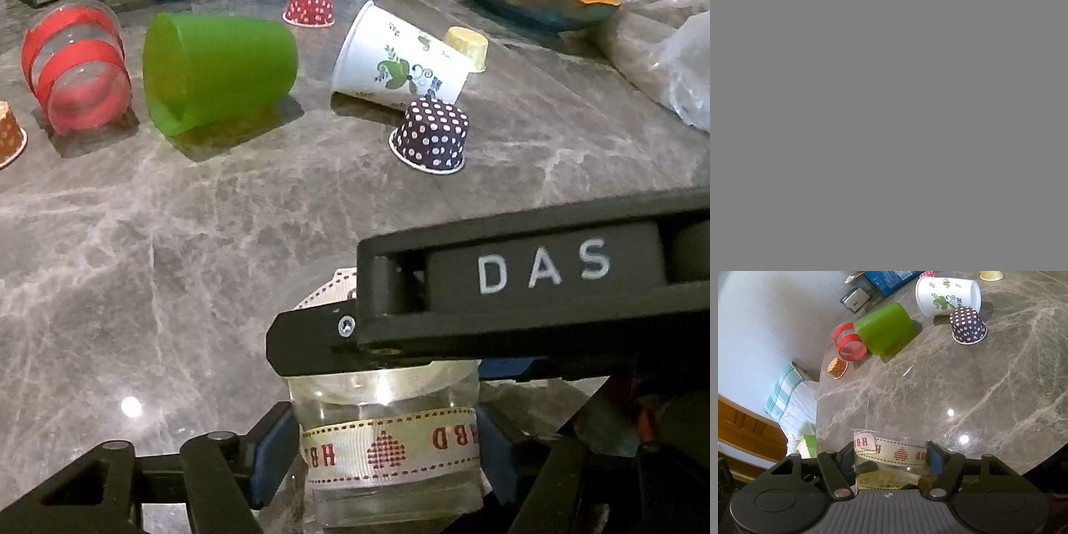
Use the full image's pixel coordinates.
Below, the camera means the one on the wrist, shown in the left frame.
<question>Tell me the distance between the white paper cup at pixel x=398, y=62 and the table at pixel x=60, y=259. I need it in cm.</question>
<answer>22.2 centimeters</answer>
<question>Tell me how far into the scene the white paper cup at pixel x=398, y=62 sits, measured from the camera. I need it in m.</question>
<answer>0.271 meters</answer>
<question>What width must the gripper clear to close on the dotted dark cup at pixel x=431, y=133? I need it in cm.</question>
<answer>4.2 centimeters</answer>
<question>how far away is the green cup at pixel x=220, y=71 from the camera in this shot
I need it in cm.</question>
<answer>22.6 centimeters</answer>
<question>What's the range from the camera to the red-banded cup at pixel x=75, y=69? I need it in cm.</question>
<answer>20.1 centimeters</answer>
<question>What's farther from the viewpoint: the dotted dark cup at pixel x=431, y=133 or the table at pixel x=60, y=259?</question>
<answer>the dotted dark cup</answer>
